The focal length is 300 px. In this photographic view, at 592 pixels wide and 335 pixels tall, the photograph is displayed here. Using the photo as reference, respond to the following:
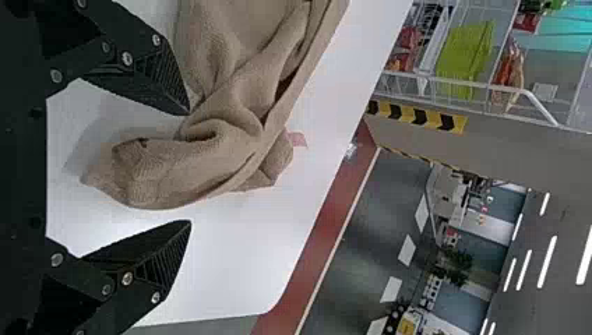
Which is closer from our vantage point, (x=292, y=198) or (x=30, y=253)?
(x=30, y=253)

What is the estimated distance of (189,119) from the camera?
27.6cm

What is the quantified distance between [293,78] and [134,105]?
0.568 feet

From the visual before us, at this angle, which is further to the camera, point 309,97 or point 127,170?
point 309,97

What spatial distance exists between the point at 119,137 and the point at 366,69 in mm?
442

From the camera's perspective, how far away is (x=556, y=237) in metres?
6.69

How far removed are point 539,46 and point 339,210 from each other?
1939 mm

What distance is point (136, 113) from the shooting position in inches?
9.41

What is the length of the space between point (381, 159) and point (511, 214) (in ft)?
34.56

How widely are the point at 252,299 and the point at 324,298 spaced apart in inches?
118.97

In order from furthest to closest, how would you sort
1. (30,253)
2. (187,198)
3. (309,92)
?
(309,92) > (187,198) > (30,253)

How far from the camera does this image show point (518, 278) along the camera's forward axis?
341.65 inches

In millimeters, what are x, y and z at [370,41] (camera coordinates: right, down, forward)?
(124, -222, 536)

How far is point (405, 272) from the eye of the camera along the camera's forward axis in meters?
7.50

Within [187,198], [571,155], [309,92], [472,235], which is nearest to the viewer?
[187,198]

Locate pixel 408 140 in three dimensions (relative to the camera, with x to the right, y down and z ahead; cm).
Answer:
(93.9, -22.7, 263.9)

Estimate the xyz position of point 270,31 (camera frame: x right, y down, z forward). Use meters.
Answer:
(-0.033, -0.145, 0.324)

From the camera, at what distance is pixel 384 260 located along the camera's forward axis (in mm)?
5139

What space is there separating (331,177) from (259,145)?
0.27m

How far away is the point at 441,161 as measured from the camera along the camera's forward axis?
271.4cm

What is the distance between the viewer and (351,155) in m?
2.29

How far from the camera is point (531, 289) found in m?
7.07
